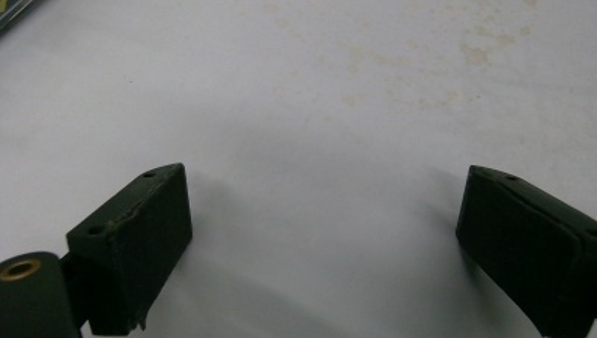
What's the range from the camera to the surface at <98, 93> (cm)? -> about 12.5 centimetres
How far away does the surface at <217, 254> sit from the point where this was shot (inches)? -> about 3.9 inches
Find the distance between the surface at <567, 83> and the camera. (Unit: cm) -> about 13.2 centimetres
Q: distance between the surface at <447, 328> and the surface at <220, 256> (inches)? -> about 2.7 inches
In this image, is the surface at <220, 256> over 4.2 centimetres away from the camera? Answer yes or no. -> yes
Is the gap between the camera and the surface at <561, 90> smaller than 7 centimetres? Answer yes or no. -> no
